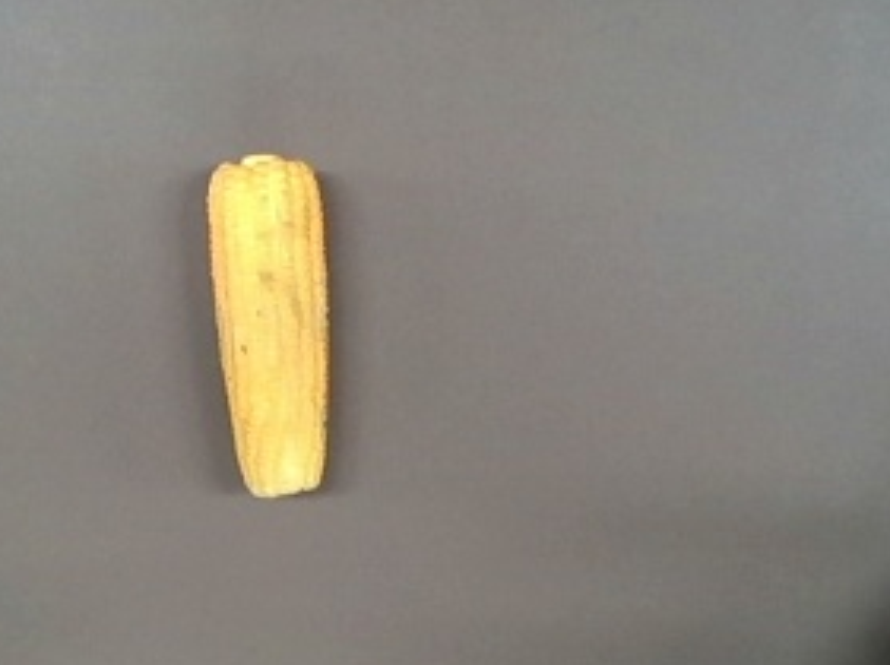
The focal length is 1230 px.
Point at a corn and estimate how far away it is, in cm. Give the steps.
Position in the image: (264, 213)
Edge pixels: (262, 155), (281, 494)
Size in the image = √((281 - 262)² + (494 - 155)²) = 340 px
Real size ≈ 15.2 cm
Depth = focal length · real size / size in the image = 1230 · 15.2 / 340 = 55.0 cm
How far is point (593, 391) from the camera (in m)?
0.60
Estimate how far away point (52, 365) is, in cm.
59.0
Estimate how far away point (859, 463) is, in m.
0.60
